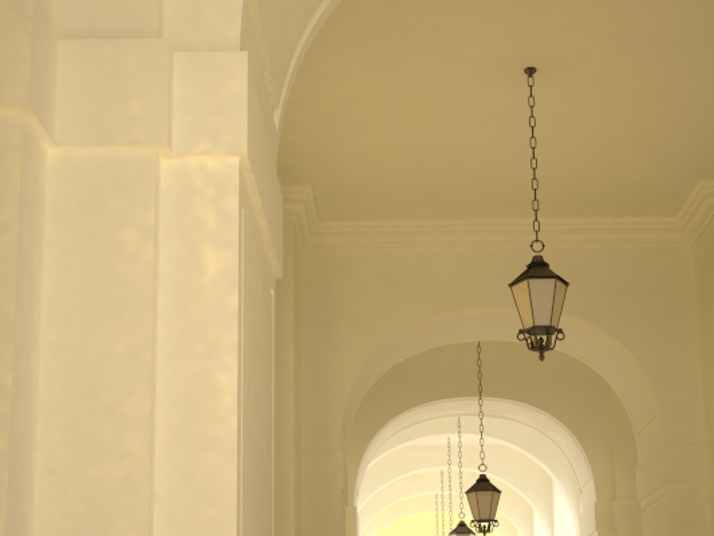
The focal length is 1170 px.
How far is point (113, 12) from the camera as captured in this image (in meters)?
4.77

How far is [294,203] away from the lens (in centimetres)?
1259

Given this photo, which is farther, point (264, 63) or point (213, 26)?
point (264, 63)

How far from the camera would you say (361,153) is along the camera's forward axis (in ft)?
38.8

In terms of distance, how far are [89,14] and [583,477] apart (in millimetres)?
14438

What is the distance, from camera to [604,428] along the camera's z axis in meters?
17.3

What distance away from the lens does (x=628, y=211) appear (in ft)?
43.4

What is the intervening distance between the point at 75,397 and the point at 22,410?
0.79 feet

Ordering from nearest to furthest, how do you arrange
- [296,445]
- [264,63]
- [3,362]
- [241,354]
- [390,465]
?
[3,362], [241,354], [264,63], [296,445], [390,465]

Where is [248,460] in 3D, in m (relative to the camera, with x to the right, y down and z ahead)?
(-0.43, 0.76, 4.61)

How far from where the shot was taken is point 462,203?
13008 mm

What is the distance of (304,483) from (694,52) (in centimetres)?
595

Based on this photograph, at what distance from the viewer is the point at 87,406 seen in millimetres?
4257

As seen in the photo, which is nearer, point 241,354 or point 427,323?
point 241,354

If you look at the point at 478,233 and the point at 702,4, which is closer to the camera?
the point at 702,4

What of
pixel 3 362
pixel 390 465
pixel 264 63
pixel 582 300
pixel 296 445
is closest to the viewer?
pixel 3 362

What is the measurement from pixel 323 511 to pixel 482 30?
5531 mm

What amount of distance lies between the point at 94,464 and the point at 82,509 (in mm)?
168

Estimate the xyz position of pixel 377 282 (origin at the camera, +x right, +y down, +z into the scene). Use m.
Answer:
(0.23, 0.17, 13.46)

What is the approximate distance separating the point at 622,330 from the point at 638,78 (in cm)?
364

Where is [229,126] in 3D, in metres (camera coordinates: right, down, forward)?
(-0.48, -0.53, 4.67)

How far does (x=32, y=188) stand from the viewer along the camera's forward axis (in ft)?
14.3

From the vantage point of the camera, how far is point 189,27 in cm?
485
